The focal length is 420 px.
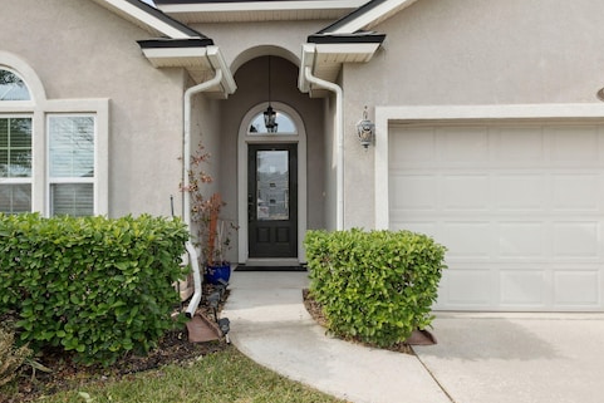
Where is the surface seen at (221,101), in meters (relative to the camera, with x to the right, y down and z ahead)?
(-1.88, -2.34, 9.67)

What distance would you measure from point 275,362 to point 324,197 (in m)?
5.36

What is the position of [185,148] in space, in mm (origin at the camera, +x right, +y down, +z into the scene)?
(-1771, -800, 6289)

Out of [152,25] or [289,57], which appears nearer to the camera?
[152,25]

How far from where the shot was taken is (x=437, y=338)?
17.1 feet

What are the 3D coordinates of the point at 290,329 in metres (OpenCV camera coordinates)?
(-0.15, 1.57, 5.28)

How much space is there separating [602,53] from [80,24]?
7.40 meters

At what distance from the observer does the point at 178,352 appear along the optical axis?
4.48 metres

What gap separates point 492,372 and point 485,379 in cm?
24

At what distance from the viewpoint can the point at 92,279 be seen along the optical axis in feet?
12.9

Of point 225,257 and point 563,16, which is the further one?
point 225,257

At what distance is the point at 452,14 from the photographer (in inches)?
235

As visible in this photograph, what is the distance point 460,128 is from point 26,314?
5848mm

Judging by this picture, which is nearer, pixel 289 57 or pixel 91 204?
pixel 91 204

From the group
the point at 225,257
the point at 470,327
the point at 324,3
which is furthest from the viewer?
the point at 225,257

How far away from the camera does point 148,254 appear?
4109 millimetres

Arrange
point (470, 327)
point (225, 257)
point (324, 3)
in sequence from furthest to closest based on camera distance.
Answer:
point (225, 257)
point (324, 3)
point (470, 327)

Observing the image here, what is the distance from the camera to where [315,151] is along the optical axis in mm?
9687

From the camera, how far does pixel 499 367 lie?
4.38 m

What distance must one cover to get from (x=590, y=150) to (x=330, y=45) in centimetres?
406

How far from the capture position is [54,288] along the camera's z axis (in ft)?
12.8

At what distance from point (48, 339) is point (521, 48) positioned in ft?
22.1

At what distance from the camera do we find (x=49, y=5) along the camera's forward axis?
6.03 metres
